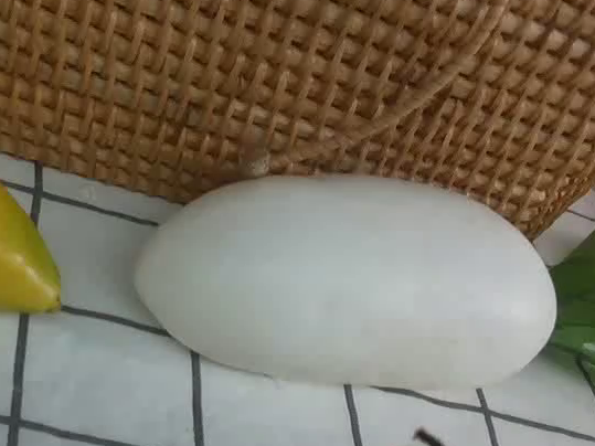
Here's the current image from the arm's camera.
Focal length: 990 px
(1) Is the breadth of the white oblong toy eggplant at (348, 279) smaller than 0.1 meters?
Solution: Yes.
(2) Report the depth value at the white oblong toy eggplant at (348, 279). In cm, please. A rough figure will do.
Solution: 26
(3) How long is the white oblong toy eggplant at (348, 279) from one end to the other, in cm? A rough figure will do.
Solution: 12
